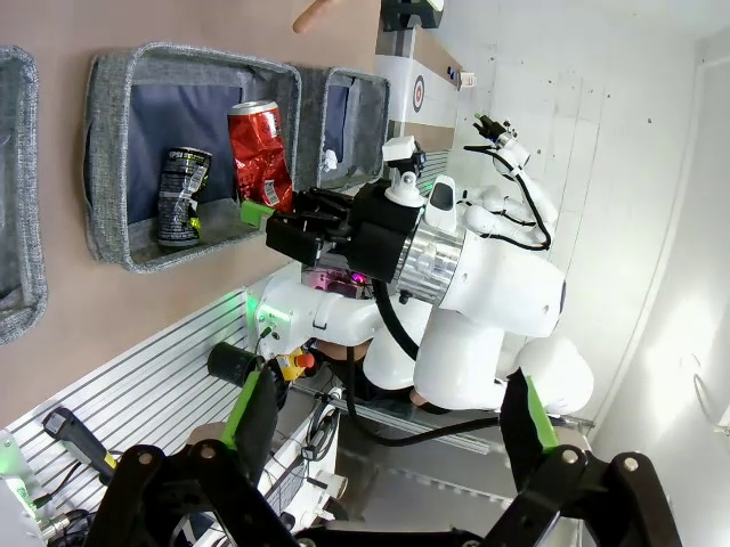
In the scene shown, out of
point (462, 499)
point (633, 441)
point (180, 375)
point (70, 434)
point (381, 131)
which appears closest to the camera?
point (70, 434)

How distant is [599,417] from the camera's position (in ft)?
11.32

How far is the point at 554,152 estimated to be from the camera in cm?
285.0

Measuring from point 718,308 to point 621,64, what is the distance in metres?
1.88

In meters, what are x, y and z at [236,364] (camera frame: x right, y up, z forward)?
(-0.283, -0.179, 0.837)

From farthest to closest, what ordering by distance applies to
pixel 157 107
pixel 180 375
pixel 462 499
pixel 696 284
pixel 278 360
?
pixel 462 499
pixel 696 284
pixel 278 360
pixel 180 375
pixel 157 107

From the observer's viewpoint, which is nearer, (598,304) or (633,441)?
(633,441)

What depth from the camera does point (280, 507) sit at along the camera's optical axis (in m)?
1.06

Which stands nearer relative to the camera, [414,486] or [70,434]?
[70,434]

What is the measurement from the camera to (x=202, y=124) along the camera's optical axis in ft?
1.53

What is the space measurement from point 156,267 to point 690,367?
291.1 centimetres

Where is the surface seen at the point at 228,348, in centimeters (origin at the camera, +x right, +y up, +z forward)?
(-30.7, -14.9, 85.7)

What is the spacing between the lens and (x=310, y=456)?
1150 mm

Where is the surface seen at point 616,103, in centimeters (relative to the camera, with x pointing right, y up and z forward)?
(185.0, 132.7, 252.0)

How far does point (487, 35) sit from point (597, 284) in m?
2.18

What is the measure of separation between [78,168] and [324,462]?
1.30 m

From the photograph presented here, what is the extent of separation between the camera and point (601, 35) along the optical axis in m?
2.37

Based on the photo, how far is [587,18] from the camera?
235.9 centimetres

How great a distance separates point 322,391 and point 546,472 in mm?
1201

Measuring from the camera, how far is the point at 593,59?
8.092ft

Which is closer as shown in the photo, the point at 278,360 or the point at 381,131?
the point at 381,131

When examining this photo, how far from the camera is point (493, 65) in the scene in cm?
278.1
